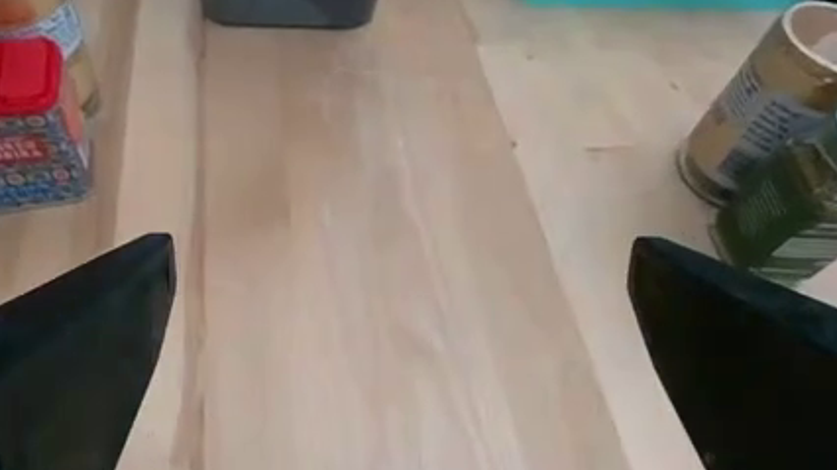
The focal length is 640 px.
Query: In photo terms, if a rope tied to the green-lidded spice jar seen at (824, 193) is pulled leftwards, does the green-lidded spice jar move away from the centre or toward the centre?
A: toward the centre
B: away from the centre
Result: A
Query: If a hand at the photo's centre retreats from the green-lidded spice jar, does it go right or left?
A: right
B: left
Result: B
